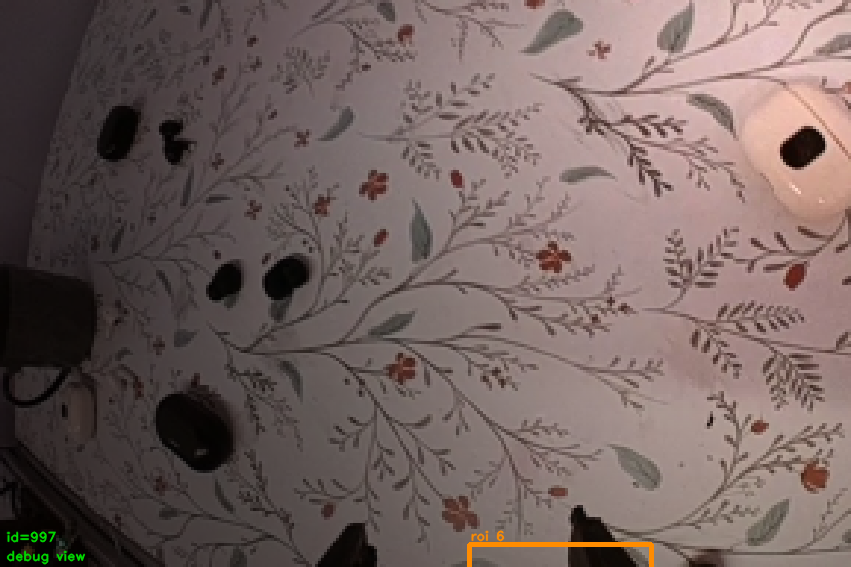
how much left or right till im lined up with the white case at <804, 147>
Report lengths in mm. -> Right by 124 millimetres.
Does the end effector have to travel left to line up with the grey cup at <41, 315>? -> Yes.
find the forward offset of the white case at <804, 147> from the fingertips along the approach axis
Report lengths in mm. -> Approx. 102 millimetres.
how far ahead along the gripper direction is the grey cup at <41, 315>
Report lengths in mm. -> Approx. 228 millimetres.
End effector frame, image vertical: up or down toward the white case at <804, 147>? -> Up.
